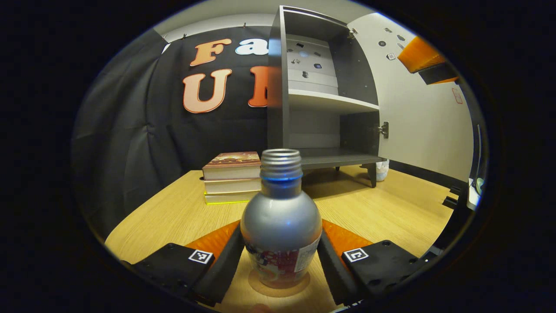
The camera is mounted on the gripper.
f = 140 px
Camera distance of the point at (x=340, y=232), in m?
0.104 meters

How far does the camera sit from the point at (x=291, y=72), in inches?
21.6 inches

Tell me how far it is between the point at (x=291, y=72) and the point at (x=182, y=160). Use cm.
84.3 centimeters

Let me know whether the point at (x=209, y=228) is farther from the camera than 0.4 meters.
No

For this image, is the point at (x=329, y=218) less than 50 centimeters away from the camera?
Yes

